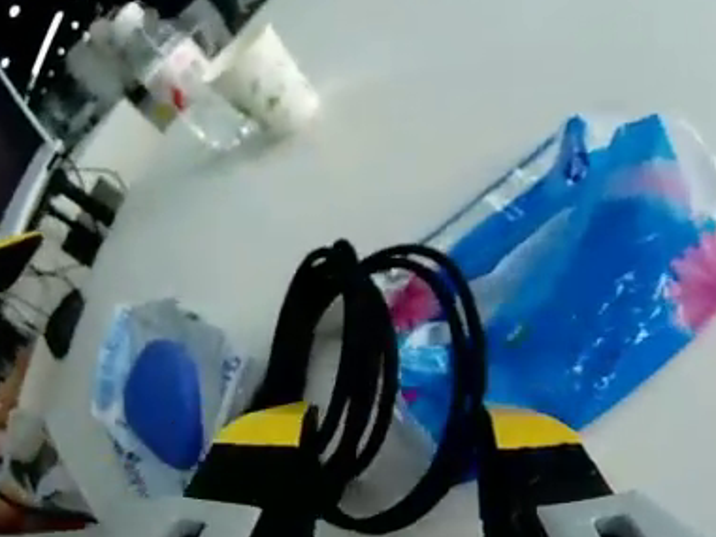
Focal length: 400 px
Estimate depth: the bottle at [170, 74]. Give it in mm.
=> Roughly 285 millimeters.
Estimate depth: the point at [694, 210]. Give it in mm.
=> Roughly 94 millimeters.
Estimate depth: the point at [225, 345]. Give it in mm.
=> Roughly 184 millimeters.
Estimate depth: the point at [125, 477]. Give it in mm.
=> Roughly 228 millimeters.
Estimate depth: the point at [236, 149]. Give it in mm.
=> Roughly 354 millimeters.
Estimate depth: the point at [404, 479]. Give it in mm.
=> Roughly 132 millimeters.
